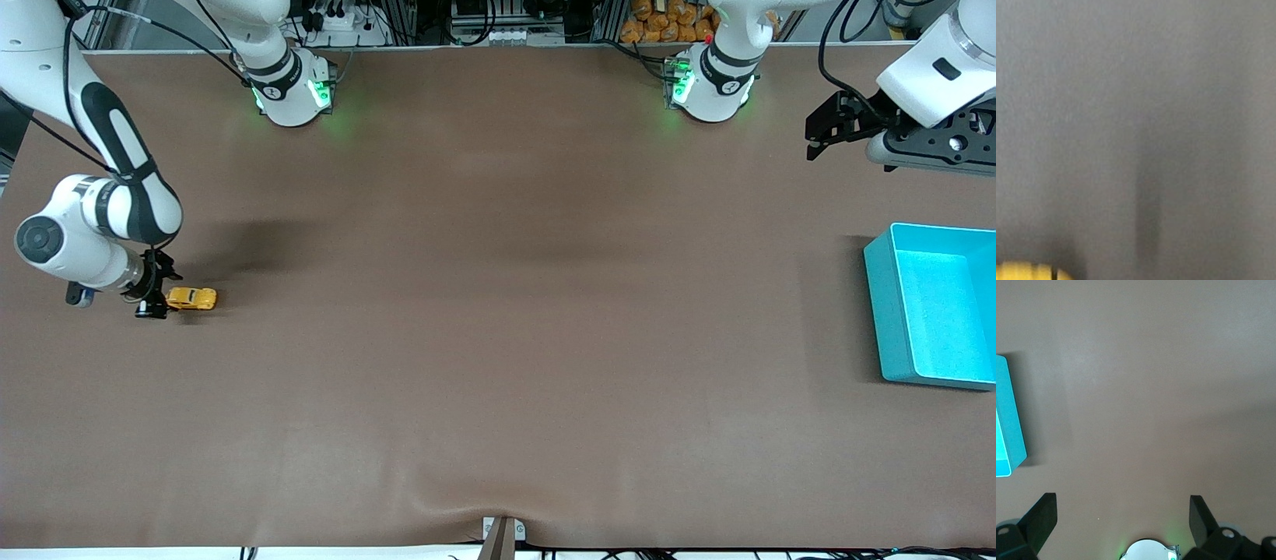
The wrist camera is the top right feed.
> Please report the distance between the lens and the spot at pixel column 1055, row 184. [inches] Format: JSON
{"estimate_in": 7.0}
> Where along the depth axis is the spot at pixel column 1113, row 154, counting from the camera (inches)? Format: JSON
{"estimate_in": 7.2}
> Quick one: depth of the spot at pixel column 1177, row 189 (inches)? Format: JSON
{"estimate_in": 7.4}
> If I'm looking through this camera, how far away is the spot at pixel column 1075, row 224 (inches)? Format: JSON
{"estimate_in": 7.1}
> Estimate how far from the lens the spot at pixel column 1124, row 29 is. [inches] Format: JSON
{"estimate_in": 7.3}
> The spot at pixel column 1110, row 182 is how far from the camera (inches)? Format: JSON
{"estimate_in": 7.2}
> What distance is there between the spot at pixel column 1177, row 189 and the spot at pixel column 1075, row 224 (inches)? Format: JSON
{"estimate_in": 1.5}
